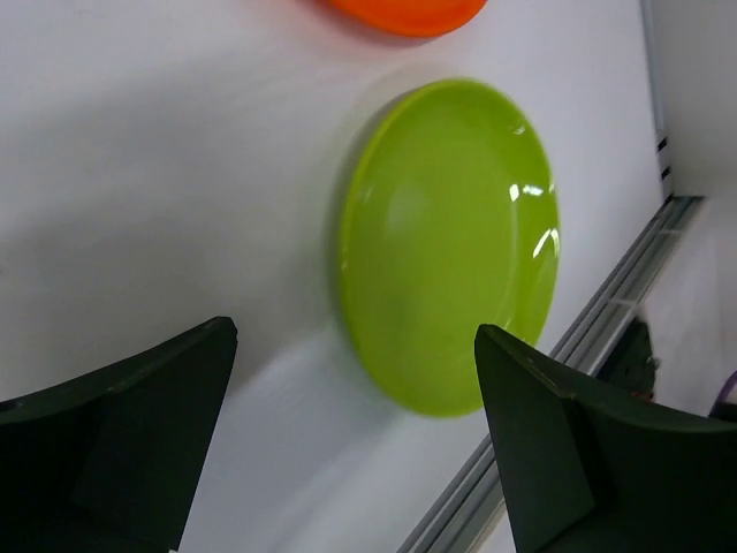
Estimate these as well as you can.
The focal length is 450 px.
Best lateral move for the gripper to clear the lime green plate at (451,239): left.
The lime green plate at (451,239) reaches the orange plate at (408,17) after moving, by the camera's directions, 24 mm to the left, 83 mm up and 40 mm back.
